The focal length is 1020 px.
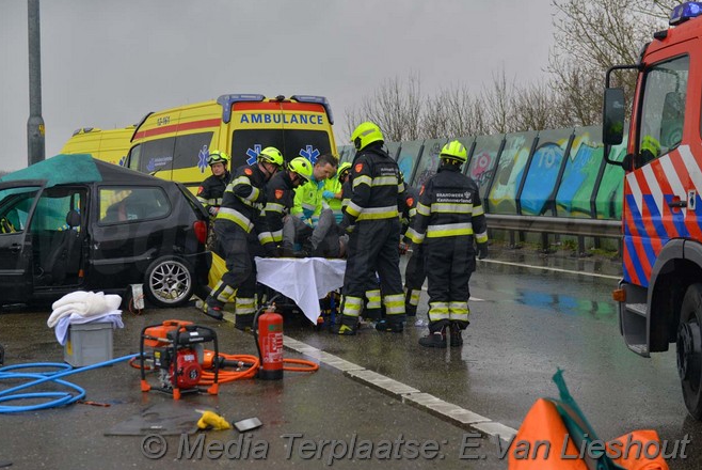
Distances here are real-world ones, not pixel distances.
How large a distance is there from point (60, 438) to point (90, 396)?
3.82 feet

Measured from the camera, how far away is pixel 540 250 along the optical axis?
20.1m

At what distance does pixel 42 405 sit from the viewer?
6.56 m

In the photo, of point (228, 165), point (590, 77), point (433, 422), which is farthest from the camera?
point (590, 77)

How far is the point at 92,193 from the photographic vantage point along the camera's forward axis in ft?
38.8

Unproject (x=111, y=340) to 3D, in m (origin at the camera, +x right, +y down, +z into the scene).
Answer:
(-1.94, 0.85, 8.27)

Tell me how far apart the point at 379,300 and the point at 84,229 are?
3.82m

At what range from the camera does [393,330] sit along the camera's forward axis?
10149 mm

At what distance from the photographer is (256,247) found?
35.2 feet

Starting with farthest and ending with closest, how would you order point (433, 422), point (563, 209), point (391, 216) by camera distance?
point (563, 209) → point (391, 216) → point (433, 422)

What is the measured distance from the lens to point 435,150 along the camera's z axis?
2563cm

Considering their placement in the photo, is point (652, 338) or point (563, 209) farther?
point (563, 209)

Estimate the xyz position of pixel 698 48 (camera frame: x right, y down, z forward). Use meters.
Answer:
(2.16, -1.16, 6.37)

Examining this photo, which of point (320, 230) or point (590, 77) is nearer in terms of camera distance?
point (320, 230)

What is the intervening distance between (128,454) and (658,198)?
3751 mm

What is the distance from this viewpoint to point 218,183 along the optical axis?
1442 centimetres

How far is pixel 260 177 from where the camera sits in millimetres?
10631

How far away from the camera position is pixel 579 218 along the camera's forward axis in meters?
18.5

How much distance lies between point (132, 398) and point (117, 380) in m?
0.69

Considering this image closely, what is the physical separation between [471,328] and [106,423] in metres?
4.96

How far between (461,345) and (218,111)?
6886 millimetres

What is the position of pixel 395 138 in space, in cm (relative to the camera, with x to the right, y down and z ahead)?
(183, -398, 4214)

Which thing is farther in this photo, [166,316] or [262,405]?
[166,316]
